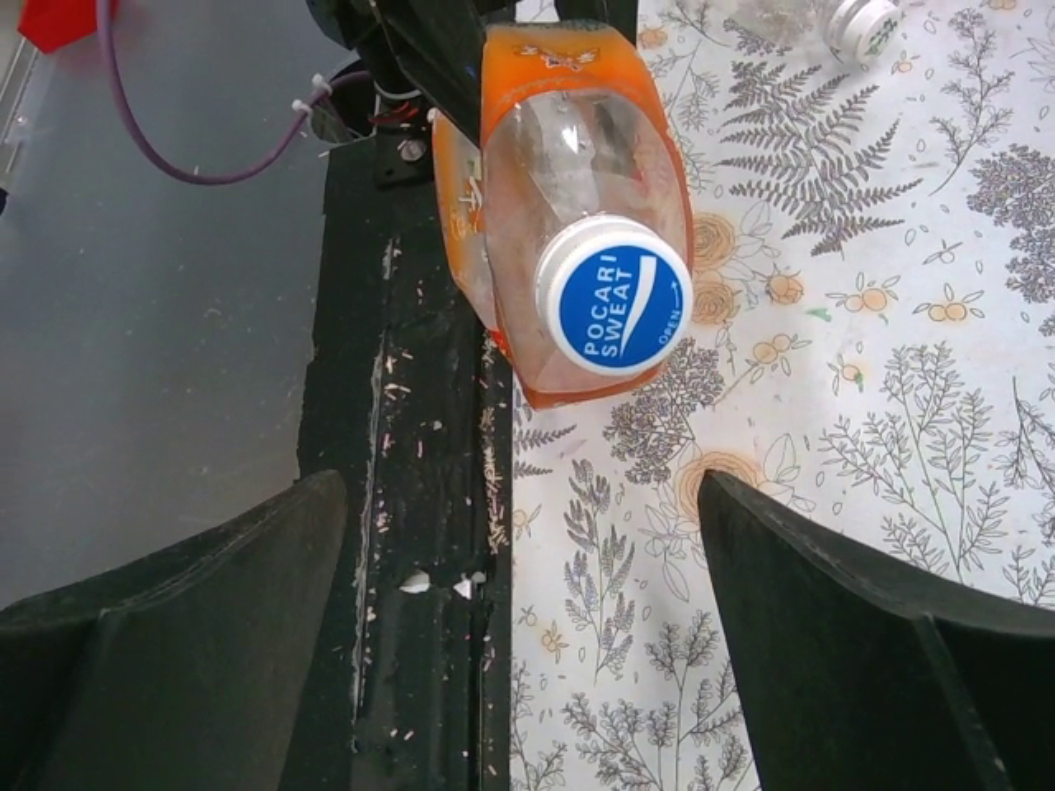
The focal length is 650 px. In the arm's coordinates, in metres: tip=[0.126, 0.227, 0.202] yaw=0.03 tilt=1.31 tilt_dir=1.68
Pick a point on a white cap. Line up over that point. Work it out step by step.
White cap: at (614, 287)
Going straight down, the gripper lands at: (637, 596)
Gap right in the image ≈ 0.029 m, after correcting for the viewing angle (in raw pixels, the point is left of the landing spot)
Gap up in the image ≈ 0.028 m
Image right, in the arm's axes = (cos(yaw), sin(yaw)) = (cos(0.03), sin(0.03)) = (1.000, 0.030)
Image up, in the arm's axes = (-sin(yaw), cos(yaw)) = (-0.030, 1.000)
Move = gap right * image right + gap up * image up = 0.029 * (1.000, 0.030) + 0.028 * (-0.030, 1.000) = (0.028, 0.029) m
Target = tip + move = (0.126, 0.227) + (0.028, 0.029) = (0.154, 0.256) m
Length of the move = sqrt(0.028^2 + 0.029^2) = 0.040 m
Lined up before moving (within 0.02 m)? 0.040 >= 0.02, so no
